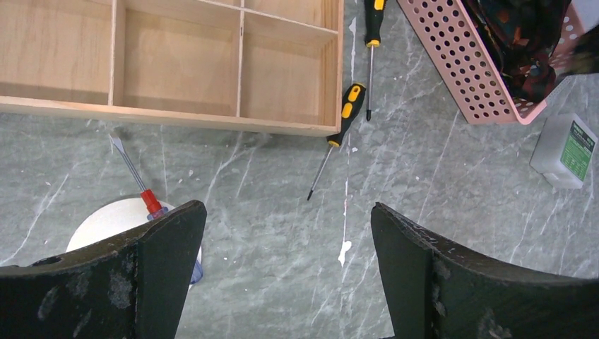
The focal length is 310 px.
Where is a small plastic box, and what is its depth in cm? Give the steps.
Position in the image: (562, 155)
Edges: (552, 184), (578, 116)
Span in pixels = √((578 - 552)² + (184 - 116)²) = 73 px
Physical span ≈ 12.2 cm
Distance = focal length × physical span / span in pixels = 310 × 12.2 / 73 = 51.8 cm
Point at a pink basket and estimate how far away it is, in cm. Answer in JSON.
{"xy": [437, 17], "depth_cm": 39.7}
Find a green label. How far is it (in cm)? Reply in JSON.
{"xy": [579, 148], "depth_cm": 51.7}
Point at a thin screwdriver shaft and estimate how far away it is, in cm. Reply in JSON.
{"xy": [115, 138], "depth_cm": 30.0}
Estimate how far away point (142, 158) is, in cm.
30.9
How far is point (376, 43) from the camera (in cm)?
39.6
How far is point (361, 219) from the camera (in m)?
0.40
